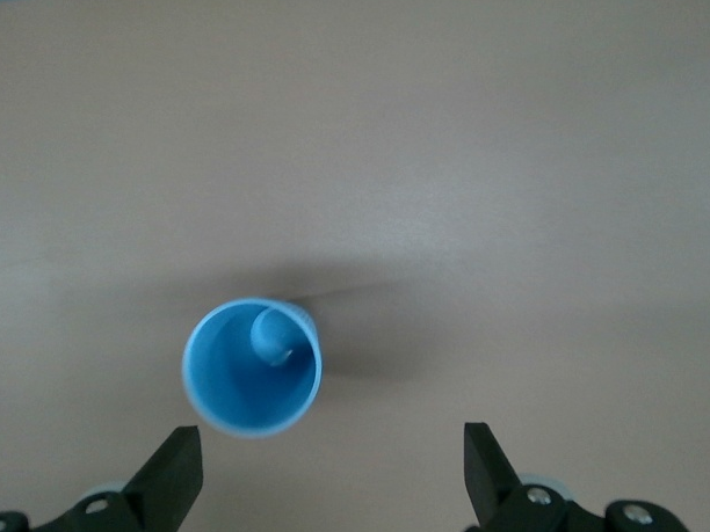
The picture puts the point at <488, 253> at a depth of 37 cm.
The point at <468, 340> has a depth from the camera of 38 cm.
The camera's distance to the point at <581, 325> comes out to 37 cm.
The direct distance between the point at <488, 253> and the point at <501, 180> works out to 6 cm.
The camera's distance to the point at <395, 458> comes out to 38 cm.
